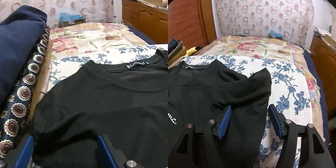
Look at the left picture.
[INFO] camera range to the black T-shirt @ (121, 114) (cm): 15.2
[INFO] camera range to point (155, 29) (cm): 144.9
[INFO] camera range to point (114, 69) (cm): 24.7
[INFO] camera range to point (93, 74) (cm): 22.8
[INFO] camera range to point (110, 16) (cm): 195.3
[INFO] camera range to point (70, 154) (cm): 12.1
